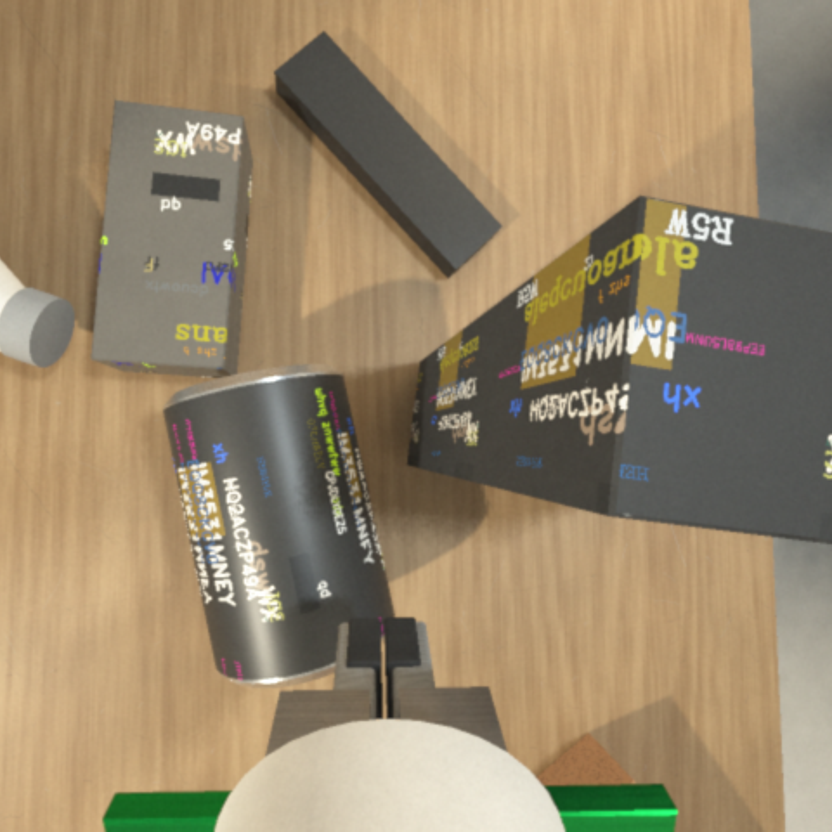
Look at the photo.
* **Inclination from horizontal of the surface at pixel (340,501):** 41 degrees
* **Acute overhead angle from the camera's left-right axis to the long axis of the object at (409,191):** 46 degrees
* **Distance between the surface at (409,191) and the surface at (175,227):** 111 mm
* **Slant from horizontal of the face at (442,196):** 0 degrees
